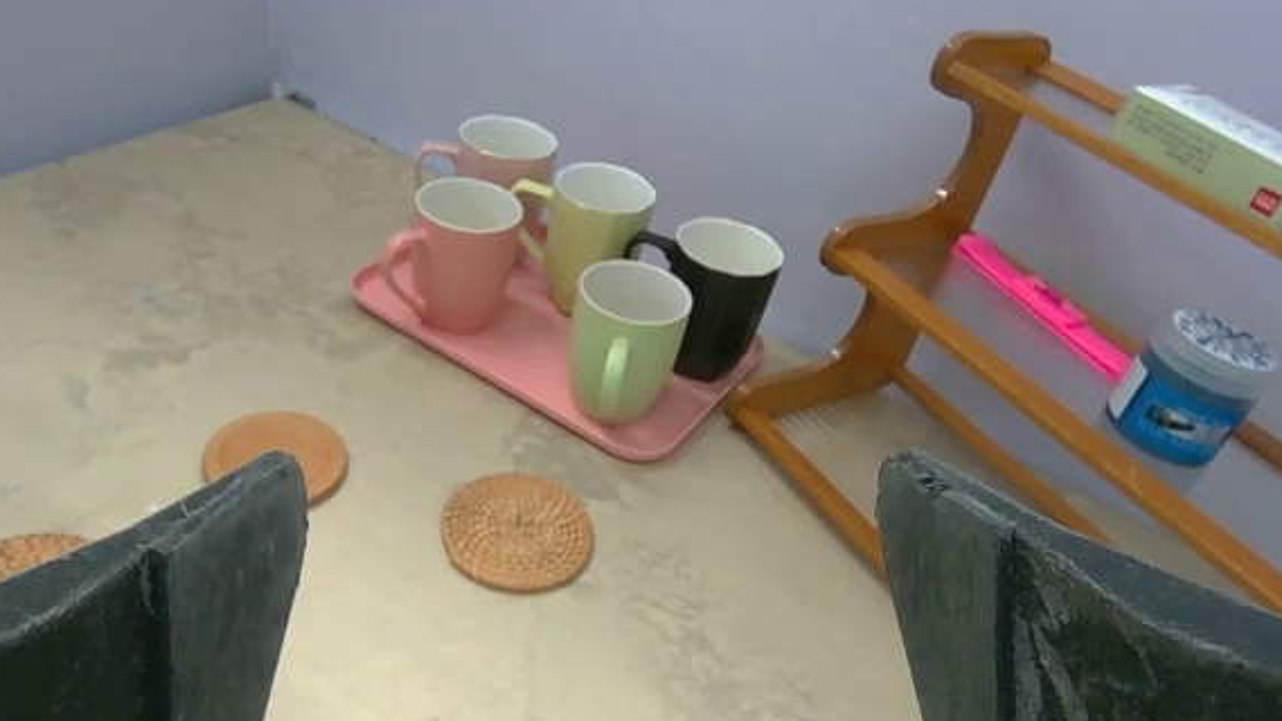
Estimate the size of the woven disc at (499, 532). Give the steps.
Actual size ~ 9.5 cm
Opposite edges: (442, 532), (591, 532)
Apparent size = 591 - 442 = 149 px
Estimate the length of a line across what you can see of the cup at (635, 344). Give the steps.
Actual size ~ 7.4 cm
Opposite edges: (572, 334), (677, 351)
Apparent size = sqrt((677 - 572)**2 + (351 - 334)**2) = 106 px
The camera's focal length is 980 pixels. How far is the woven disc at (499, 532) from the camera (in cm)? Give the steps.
Distance = focal length * actual size / apparent size = 980 * 9.5 / 149 = 62.5 cm
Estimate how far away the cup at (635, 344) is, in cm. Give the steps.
Distance = focal length * actual size / apparent size = 980 * 7.4 / 106 = 68.4 cm
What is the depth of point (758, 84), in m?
0.815
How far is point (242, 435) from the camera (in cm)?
64.8
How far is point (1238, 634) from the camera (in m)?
0.079
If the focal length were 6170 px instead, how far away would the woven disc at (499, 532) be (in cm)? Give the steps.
Distance = focal length * actual size / apparent size = 6170 * 9.5 / 149 = 393.4 cm
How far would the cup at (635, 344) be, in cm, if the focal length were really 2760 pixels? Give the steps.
Distance = focal length * actual size / apparent size = 2760 * 7.4 / 106 = 192.7 cm
